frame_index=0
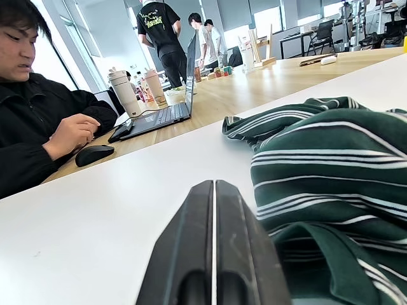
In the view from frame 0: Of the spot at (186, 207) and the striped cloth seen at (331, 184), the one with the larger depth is the striped cloth seen at (331, 184).
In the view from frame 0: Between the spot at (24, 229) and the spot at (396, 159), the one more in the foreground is the spot at (396, 159).
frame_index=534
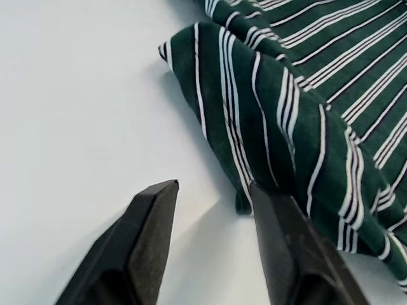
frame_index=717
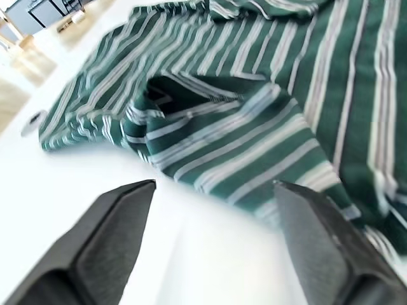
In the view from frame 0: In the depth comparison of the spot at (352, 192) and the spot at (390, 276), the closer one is the spot at (390, 276).
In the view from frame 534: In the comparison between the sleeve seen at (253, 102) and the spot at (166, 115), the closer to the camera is the sleeve seen at (253, 102).
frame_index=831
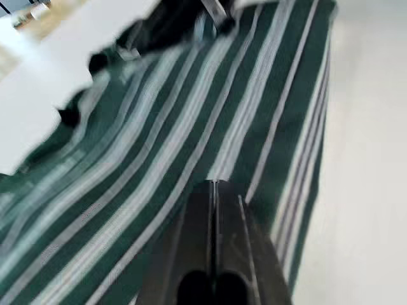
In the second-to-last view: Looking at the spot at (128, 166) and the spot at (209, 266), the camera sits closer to the spot at (209, 266).
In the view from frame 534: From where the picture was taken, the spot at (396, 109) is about 18 centimeters away.
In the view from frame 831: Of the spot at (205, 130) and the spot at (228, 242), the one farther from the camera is the spot at (205, 130).
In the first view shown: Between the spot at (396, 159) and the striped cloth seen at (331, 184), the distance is 3 centimeters.
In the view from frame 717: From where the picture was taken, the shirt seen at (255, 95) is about 14 centimeters away.
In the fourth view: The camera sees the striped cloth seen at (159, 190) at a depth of 13 centimeters.
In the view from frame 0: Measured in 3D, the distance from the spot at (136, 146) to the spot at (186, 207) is 48 centimeters.
